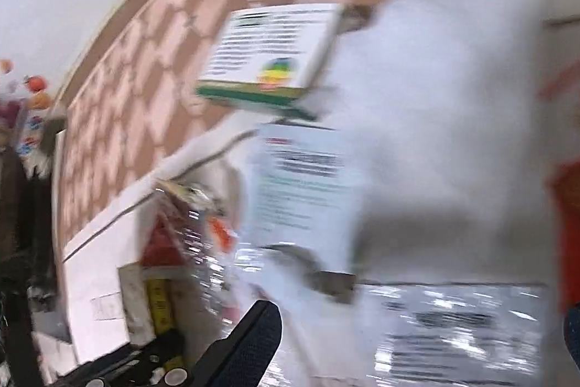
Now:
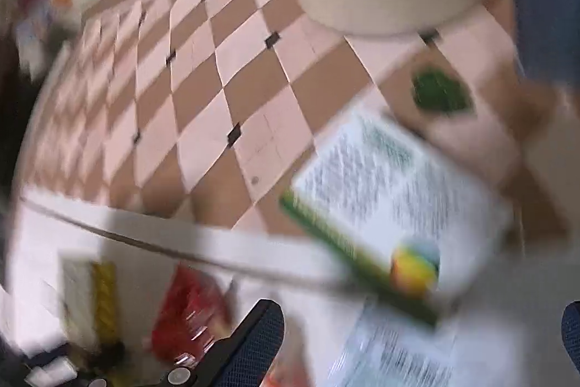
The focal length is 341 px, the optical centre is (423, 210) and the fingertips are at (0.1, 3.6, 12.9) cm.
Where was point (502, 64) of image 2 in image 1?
out of view
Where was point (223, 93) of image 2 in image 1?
[167, 72]
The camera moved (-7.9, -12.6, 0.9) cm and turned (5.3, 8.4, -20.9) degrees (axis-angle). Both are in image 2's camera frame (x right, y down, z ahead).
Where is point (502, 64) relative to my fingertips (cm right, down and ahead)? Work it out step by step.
In image 1: out of view, so can't triangulate
Depth by eye ≈ 22.1 cm
Right of the camera ≈ 5.6 cm
Down from the camera ≈ -10.3 cm
From the fingertips = (right, down, depth) - fingertips = (5.6, -10.3, 22.1) - (0.1, 3.6, 12.9) = (5.5, -13.9, 9.2) cm
Between the fingers? no
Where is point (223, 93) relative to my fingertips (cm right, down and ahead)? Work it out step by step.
In image 1: (167, 72)
Lens distortion: too large to triangulate
Depth by eye ≈ 24.1 cm
Right of the camera ≈ -17.0 cm
Down from the camera ≈ -9.9 cm
From the fingertips = (right, down, depth) - fingertips = (-17.0, -9.9, 24.1) - (0.1, 3.6, 12.9) = (-17.1, -13.5, 11.2) cm
Between the fingers? no
